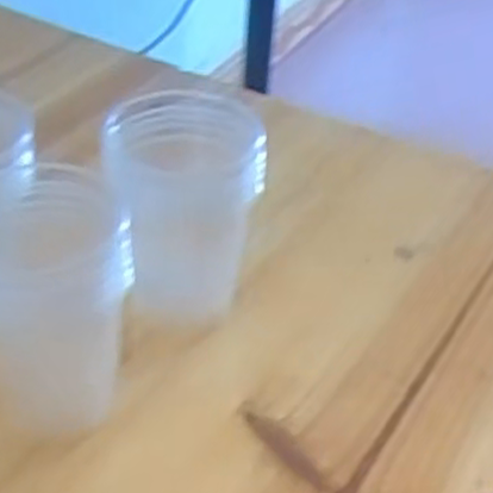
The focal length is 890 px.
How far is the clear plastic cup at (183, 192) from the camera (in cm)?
37.6
